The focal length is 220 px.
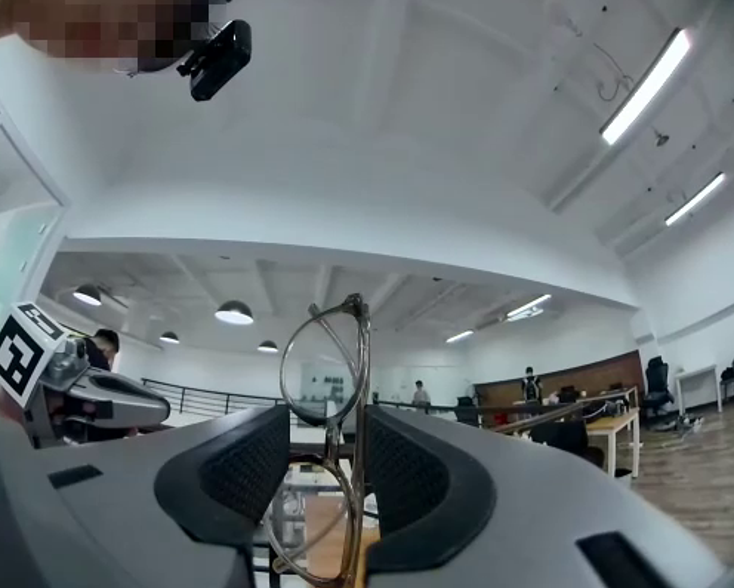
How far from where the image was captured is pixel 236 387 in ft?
16.87

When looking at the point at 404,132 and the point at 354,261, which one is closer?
the point at 354,261

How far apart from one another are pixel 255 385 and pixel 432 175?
20.001 feet

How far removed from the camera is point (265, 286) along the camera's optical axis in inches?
185.19

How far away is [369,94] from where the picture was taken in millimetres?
1713

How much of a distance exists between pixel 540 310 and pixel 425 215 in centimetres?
466.8

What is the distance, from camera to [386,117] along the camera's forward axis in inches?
76.15

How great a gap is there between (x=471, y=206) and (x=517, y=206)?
34.15 inches

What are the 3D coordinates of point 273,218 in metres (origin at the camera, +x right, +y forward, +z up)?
(-0.652, 1.442, 0.537)

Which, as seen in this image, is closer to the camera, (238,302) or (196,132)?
(196,132)

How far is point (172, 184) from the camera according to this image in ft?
4.31

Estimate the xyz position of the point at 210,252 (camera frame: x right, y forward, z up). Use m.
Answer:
(-1.130, 1.384, 0.308)

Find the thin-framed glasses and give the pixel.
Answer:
(329,449)

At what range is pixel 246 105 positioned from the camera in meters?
1.59

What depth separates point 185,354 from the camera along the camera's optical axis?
494.3 centimetres

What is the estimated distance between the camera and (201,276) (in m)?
4.02

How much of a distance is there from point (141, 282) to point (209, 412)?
382.5 centimetres

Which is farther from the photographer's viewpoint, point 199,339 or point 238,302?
point 199,339
